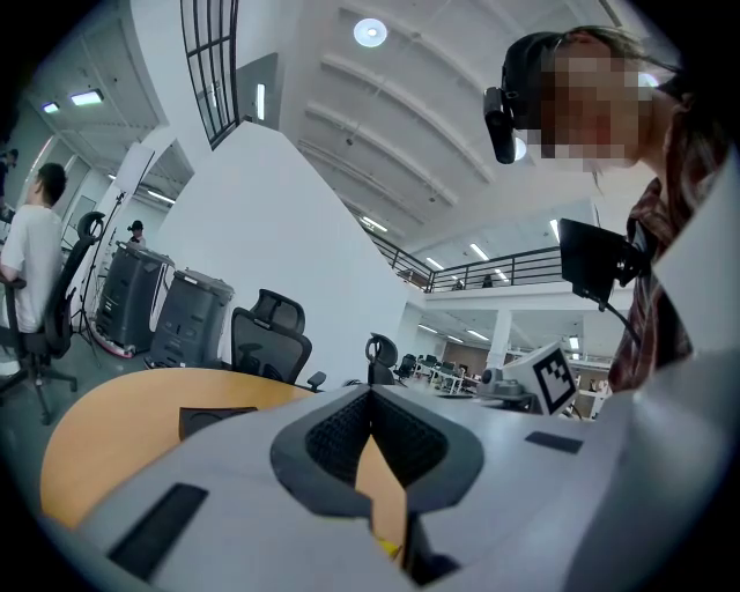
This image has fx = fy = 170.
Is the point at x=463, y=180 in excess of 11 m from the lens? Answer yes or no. no
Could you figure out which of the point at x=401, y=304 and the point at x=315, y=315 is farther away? the point at x=401, y=304
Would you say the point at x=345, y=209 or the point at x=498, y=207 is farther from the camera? the point at x=498, y=207
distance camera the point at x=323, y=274 2.5 m
